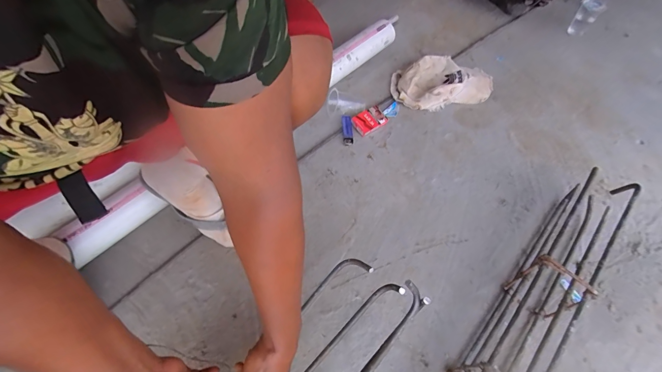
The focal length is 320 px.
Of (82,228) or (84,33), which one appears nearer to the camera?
(84,33)

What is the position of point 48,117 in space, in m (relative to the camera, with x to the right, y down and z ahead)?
(-0.184, -0.045, 0.211)

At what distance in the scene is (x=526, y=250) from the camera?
2.202 ft

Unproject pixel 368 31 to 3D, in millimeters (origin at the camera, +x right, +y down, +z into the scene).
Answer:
(116, -476, 997)

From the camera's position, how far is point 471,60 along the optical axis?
1078mm

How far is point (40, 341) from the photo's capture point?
287 mm

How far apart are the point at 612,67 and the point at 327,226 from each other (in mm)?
1011

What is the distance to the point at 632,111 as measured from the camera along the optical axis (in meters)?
0.975

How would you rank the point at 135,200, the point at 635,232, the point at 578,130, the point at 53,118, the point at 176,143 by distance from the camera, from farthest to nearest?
the point at 578,130 → the point at 635,232 → the point at 135,200 → the point at 176,143 → the point at 53,118

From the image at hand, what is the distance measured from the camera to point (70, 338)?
0.305 meters

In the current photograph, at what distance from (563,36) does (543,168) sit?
71.6 centimetres

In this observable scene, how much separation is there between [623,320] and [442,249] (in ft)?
1.126

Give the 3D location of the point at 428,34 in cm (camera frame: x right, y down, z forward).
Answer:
(34.9, -54.3, 116.3)

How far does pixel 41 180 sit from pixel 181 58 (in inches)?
9.18

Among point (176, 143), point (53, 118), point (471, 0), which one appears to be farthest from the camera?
point (471, 0)

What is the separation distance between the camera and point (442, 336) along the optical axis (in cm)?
57.6

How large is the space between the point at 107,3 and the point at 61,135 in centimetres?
10.7

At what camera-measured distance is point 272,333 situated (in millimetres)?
390

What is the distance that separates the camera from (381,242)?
2.178 ft

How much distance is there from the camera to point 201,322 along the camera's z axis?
1.905ft

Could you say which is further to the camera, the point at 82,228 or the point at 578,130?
the point at 578,130

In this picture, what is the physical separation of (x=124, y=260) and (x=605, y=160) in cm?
109.3

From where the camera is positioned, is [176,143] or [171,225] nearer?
[176,143]
